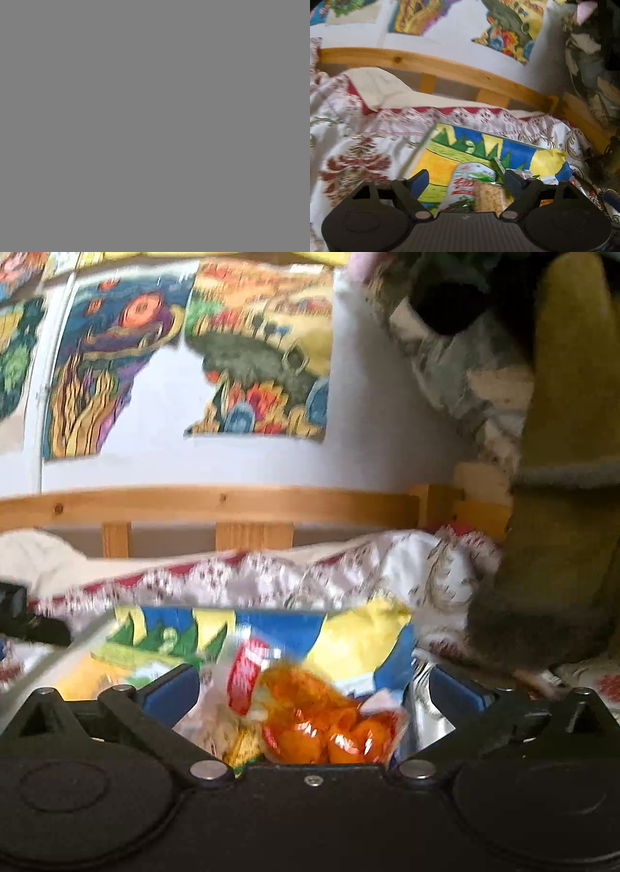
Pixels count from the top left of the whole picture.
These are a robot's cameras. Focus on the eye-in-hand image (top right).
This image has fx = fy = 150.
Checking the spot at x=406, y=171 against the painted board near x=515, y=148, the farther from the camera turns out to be the painted board near x=515, y=148.
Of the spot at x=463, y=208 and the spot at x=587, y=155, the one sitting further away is the spot at x=587, y=155.
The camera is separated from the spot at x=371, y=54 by 13.8 in.
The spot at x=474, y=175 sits 10.2 in from the camera.
